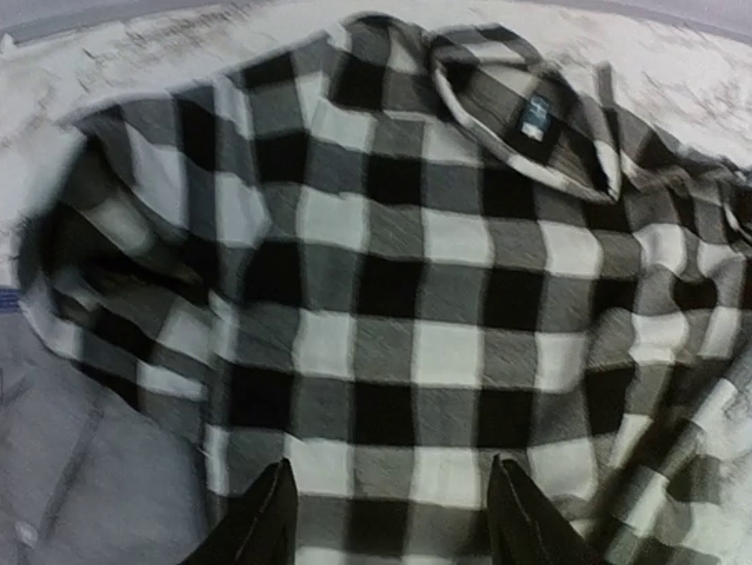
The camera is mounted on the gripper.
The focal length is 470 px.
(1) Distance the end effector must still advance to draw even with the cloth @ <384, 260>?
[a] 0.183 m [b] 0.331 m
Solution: [a] 0.183 m
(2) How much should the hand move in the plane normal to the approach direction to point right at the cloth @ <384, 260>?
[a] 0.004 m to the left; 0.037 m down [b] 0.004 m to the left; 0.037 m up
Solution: [a] 0.004 m to the left; 0.037 m down
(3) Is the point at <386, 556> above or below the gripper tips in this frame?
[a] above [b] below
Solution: [b] below
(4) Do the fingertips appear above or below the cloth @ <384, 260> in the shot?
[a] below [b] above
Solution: [a] below
